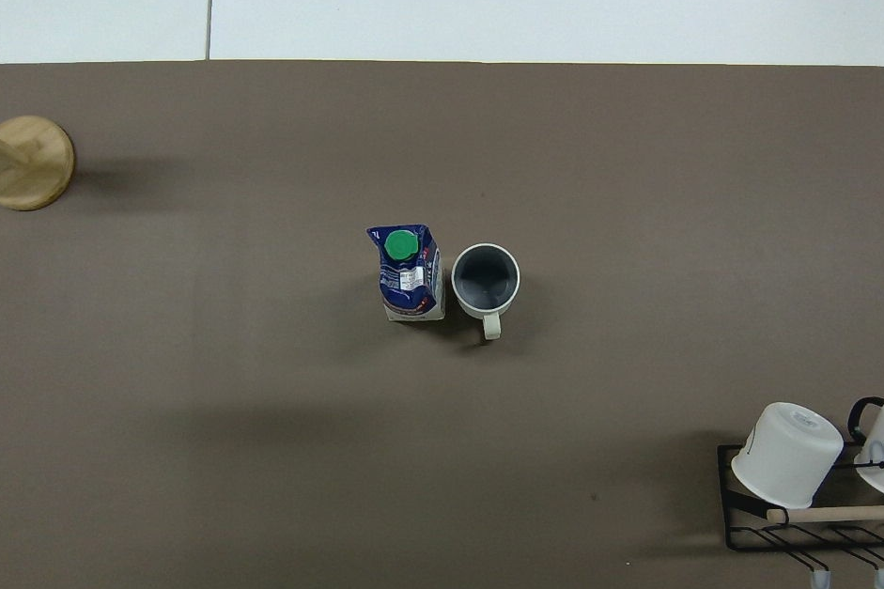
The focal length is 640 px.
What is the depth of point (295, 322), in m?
0.858
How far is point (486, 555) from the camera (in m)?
0.823
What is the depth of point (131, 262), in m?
0.871
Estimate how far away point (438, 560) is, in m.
0.826
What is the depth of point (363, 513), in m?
0.834
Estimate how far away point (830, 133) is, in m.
0.884
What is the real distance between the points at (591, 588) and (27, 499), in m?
0.736
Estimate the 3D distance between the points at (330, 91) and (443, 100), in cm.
15.8
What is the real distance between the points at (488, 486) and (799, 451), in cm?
36.9
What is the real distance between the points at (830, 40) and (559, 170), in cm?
43.1
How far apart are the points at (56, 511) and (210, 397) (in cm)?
24.1
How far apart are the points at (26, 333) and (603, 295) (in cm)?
76.8
